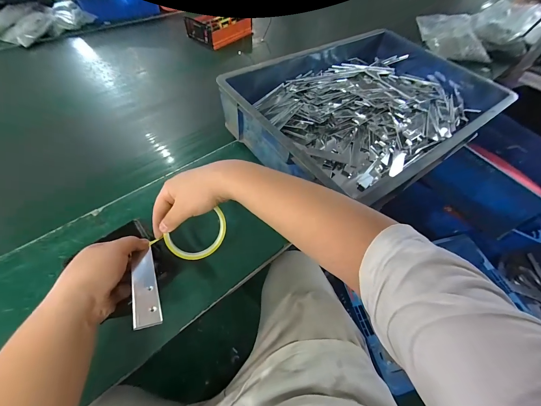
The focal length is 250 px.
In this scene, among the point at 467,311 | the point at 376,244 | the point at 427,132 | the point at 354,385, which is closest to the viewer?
the point at 467,311

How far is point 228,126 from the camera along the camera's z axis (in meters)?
0.614

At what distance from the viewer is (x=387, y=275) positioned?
0.249 metres

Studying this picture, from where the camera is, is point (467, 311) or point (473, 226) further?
point (473, 226)

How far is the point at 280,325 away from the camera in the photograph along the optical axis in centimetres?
49.9

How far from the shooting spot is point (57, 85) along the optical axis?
92.3 cm

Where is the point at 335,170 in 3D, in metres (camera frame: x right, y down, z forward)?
(0.153, -0.077, 0.582)

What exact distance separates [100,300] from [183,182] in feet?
0.538

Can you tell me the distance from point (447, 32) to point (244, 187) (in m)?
1.290

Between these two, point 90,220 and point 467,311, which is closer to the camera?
point 467,311

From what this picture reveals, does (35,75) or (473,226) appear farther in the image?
(473,226)

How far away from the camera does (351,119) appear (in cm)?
64.3

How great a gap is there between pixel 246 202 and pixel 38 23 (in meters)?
1.100

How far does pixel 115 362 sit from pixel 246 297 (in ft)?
2.410

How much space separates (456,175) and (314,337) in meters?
1.056

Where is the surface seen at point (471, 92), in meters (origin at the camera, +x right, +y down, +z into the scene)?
(0.550, -0.304, 0.678)

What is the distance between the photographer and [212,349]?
1.007 m

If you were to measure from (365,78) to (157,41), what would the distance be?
82.0cm

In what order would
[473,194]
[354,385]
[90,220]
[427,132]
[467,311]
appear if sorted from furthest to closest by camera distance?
[473,194]
[427,132]
[90,220]
[354,385]
[467,311]

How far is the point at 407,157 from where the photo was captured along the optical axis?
21.94 inches

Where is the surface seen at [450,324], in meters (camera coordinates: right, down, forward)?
(0.144, 0.097, 0.198)

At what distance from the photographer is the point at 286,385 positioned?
401 millimetres

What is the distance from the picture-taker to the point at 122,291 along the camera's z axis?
0.307 m
